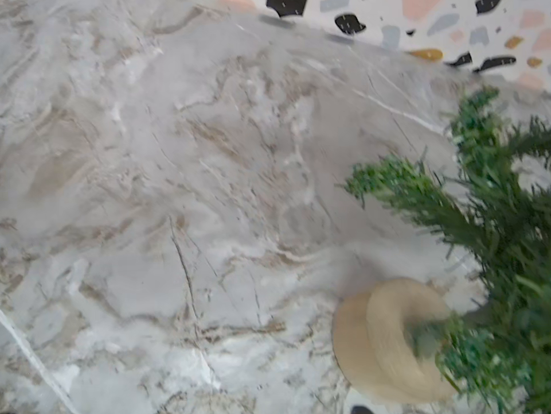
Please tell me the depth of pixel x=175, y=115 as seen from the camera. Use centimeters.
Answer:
~39.7 centimetres
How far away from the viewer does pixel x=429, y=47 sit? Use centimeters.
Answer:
~64.8 centimetres
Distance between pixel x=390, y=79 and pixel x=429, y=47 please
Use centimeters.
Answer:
~12.2 centimetres
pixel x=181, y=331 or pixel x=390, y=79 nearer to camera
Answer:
pixel x=181, y=331
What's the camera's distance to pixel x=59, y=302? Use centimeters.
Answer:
~27.6 centimetres
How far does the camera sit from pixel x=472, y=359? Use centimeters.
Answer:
~18.5 centimetres
